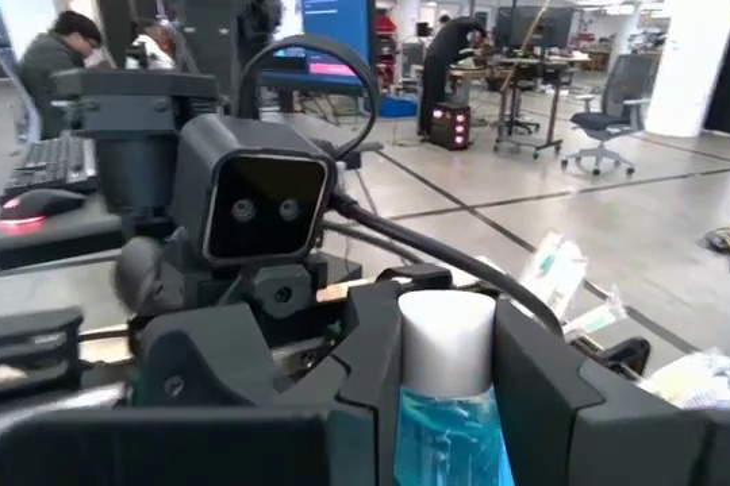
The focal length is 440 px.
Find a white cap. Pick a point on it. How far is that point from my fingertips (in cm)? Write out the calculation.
Where the fingertips would meet: at (445, 319), depth: about 10.9 cm
White cap: at (446, 315), depth: about 8.9 cm
Forward = object depth - fingertip depth = 8.9 - 10.9 = -2.0 cm
Right of the fingertips: about -0.2 cm
Down from the fingertips: about -0.4 cm
Distance = sqrt(forward^2 + right^2 + down^2) = sqrt((-2.0)^2 + (-0.2)^2 + (-0.4)^2) = 2.0 cm
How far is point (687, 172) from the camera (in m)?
4.423
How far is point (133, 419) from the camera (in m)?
0.035
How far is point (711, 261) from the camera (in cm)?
274.9
